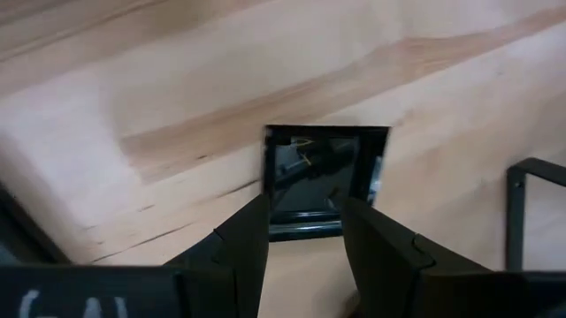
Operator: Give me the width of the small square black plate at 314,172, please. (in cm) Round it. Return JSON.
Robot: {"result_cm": 7}
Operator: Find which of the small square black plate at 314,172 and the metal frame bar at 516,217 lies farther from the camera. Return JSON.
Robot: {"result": "metal frame bar"}
